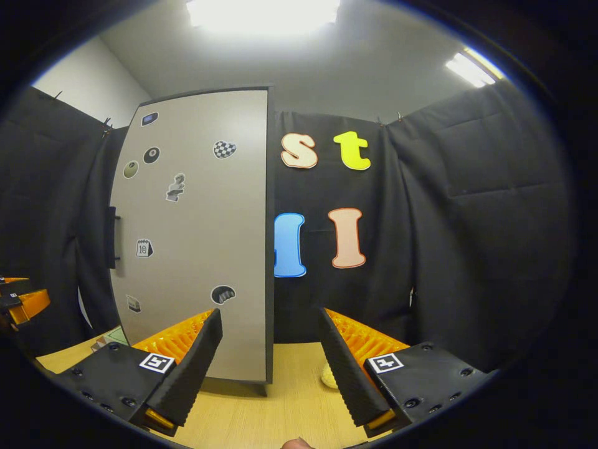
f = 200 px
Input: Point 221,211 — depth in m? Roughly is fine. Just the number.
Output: 0.36
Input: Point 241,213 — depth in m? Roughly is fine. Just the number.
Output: 0.36
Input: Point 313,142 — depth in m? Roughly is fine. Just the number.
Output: 1.02
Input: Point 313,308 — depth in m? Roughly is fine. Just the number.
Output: 0.85
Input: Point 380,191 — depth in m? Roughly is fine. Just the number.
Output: 0.98
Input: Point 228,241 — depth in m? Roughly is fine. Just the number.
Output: 0.36
